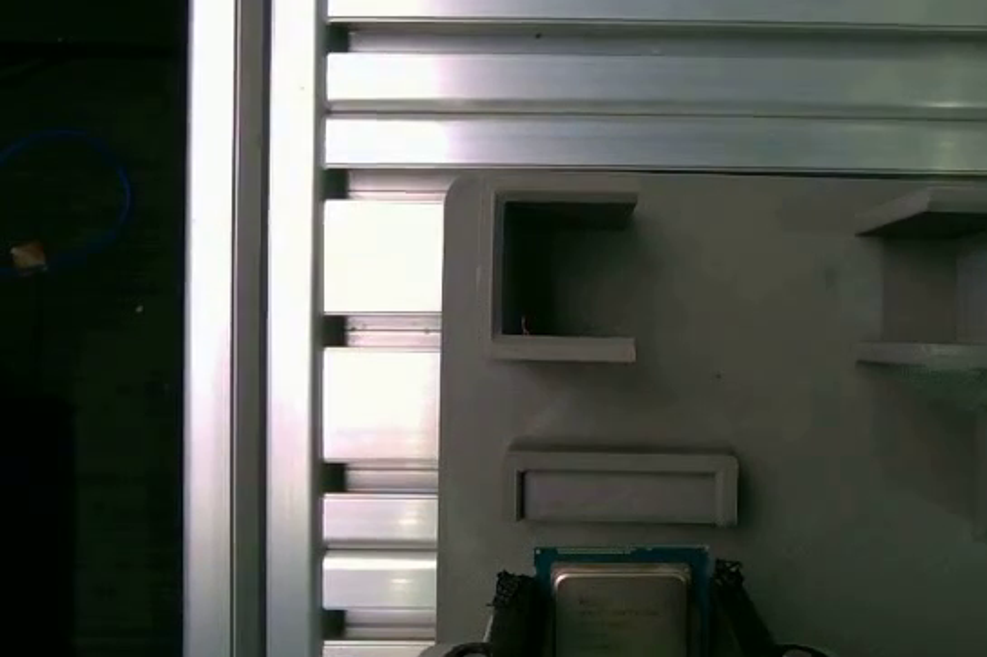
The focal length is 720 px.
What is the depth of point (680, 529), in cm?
18.7
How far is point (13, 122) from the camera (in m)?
1.02
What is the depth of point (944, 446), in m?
0.19
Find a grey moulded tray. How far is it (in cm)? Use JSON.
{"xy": [980, 261], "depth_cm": 17.6}
